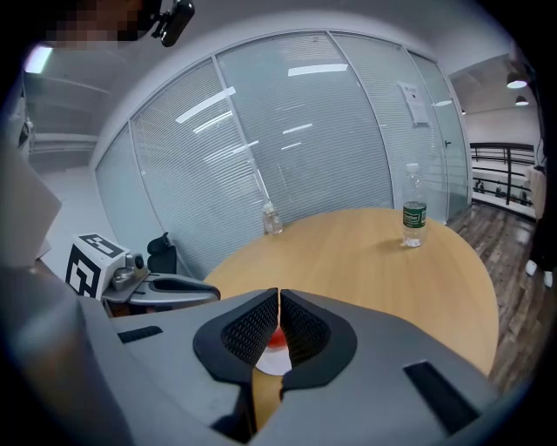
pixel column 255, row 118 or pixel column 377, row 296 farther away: Pixel column 255, row 118
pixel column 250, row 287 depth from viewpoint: 39.9 centimetres
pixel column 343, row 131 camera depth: 79.0 centimetres
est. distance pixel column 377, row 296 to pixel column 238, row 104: 124.2 centimetres
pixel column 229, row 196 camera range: 93.2 centimetres
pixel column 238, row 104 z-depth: 72.9 centimetres
